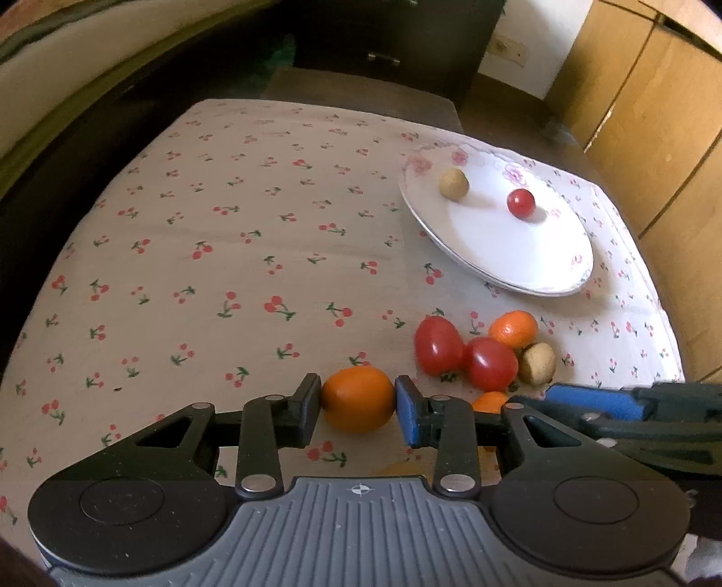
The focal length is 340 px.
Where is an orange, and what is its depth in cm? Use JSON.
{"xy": [357, 398], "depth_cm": 13.8}
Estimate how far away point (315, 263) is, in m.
0.22
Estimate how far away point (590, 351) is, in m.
0.23
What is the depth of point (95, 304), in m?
0.17
